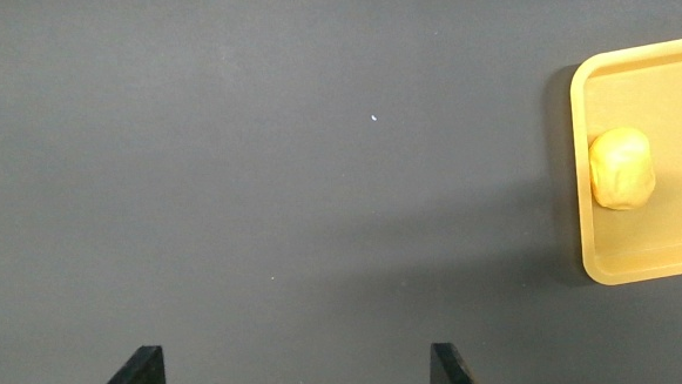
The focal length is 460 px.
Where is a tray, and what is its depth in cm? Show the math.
Position in the image: (643, 88)
Edge pixels: (635, 48), (635, 281)
Size in the image = 281 − 48 = 233 px
True size ≈ 26.0 cm
Depth = focal length × true size / size in the image = 460 × 26.0 / 233 = 51.3 cm
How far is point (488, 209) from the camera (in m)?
0.53
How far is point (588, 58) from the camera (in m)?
0.50
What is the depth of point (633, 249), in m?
0.54
